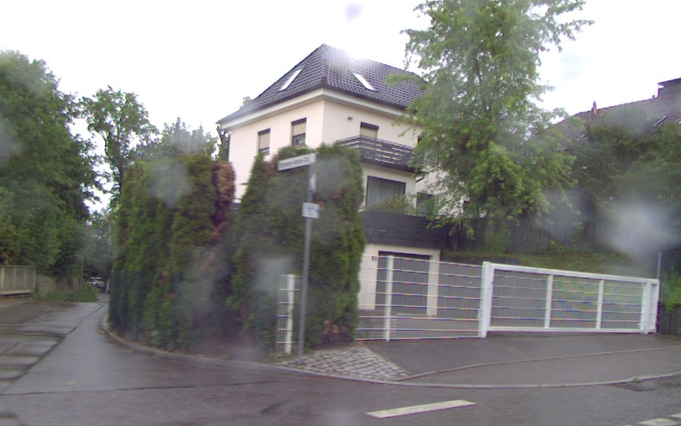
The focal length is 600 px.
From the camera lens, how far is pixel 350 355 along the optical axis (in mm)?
9194

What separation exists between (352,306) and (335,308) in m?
0.49

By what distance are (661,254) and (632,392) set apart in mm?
13530

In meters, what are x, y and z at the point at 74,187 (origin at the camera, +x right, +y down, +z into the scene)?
(-16.83, -1.62, 36.61)

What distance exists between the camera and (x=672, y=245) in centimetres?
2033

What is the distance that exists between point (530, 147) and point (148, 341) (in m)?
14.6

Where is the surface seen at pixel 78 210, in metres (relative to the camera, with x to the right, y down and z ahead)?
(-17.85, -0.25, 39.30)

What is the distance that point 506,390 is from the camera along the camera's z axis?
8240 millimetres

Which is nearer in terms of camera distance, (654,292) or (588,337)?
(588,337)

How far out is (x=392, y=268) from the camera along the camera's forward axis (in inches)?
425

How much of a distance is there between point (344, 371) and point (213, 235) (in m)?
3.36

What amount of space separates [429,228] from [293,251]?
13.6 m

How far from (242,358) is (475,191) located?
14.2 meters

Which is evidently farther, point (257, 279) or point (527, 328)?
point (527, 328)

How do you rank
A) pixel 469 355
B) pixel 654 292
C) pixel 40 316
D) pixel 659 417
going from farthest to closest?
pixel 654 292
pixel 40 316
pixel 469 355
pixel 659 417

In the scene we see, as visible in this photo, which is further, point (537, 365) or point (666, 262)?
point (666, 262)

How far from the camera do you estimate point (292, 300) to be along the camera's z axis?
9439 millimetres

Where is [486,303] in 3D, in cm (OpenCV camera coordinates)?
(285, 175, 1239)

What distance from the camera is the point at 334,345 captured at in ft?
31.2

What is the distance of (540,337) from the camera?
41.0ft

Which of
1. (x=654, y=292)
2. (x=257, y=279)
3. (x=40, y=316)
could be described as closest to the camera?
(x=257, y=279)

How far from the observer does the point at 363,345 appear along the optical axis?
9.76m

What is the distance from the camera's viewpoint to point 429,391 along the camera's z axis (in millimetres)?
7897
